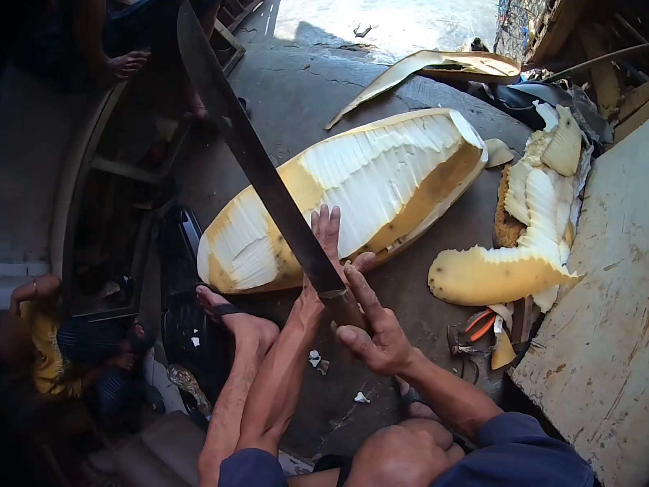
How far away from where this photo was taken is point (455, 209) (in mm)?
517

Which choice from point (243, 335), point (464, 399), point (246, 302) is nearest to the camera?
point (464, 399)

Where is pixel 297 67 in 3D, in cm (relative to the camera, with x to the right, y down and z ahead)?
(-9.7, -56.7, 65.5)

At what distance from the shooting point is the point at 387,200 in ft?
1.448

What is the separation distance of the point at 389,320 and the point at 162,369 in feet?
3.211

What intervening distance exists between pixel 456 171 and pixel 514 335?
0.411 m

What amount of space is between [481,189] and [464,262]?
180 mm

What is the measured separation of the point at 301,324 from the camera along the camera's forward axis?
0.385 metres

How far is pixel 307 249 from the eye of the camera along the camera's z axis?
220mm

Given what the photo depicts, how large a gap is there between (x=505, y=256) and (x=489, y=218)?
3.80 inches

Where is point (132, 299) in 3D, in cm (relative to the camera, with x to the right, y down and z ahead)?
(-79.9, 22.0, 78.0)

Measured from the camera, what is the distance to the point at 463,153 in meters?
0.373

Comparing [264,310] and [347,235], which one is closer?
[347,235]

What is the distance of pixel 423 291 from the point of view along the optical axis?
0.515 meters

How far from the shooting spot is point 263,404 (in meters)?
0.303

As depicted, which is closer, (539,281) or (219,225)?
(539,281)

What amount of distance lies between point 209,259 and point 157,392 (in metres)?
0.768

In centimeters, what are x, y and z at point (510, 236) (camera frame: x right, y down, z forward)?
(41.7, -1.9, 44.5)

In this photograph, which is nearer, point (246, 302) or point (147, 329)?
point (246, 302)

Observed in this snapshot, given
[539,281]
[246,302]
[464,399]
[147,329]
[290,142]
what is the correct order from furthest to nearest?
[147,329] > [290,142] > [246,302] > [539,281] > [464,399]

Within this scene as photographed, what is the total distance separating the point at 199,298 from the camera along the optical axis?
0.575 m

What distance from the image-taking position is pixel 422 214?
0.445m

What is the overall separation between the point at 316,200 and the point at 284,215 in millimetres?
307
